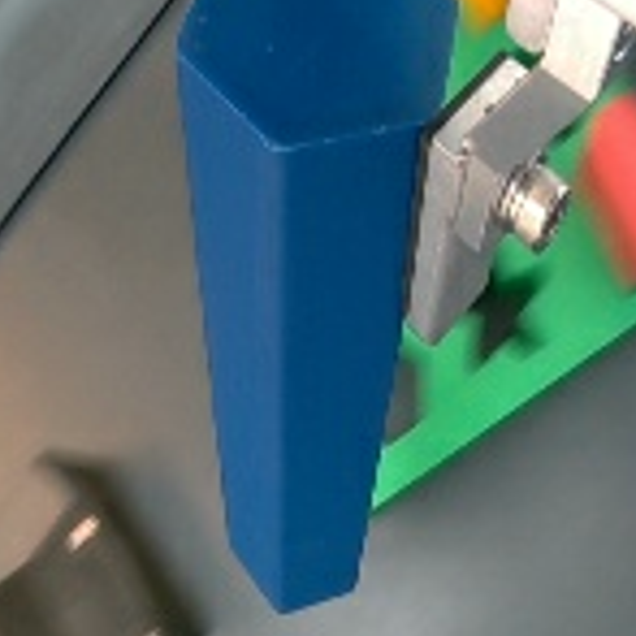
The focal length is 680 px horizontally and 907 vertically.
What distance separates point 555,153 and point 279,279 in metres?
0.325

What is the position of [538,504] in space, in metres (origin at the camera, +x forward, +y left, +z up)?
(0.414, -0.135, -0.086)

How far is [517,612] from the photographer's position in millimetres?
406

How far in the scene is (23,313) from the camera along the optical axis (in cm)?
51.3

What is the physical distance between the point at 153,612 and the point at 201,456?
9.3 cm

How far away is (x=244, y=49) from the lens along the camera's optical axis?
112mm

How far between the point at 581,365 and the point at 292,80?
0.322m

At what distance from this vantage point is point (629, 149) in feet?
1.111

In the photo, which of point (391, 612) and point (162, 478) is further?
point (162, 478)

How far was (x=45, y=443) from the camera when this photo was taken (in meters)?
0.491

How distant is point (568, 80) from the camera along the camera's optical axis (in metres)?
0.098

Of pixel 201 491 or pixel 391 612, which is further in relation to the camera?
pixel 201 491

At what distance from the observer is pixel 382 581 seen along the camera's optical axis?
0.426 metres

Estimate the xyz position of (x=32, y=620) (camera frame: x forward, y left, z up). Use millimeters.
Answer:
(452, 194, -154)

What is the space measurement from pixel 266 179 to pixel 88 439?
0.419 metres

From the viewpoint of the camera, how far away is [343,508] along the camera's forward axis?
0.177 m

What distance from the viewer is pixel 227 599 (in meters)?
0.445

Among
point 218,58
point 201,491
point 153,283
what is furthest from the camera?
point 153,283

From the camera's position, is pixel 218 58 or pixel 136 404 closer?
pixel 218 58

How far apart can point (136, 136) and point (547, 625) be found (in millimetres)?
385

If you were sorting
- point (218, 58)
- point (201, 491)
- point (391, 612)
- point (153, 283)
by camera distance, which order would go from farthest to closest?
point (153, 283) > point (201, 491) > point (391, 612) > point (218, 58)

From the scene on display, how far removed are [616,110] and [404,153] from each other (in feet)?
0.913

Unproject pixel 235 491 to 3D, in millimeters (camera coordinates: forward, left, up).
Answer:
(183, 22, -35)
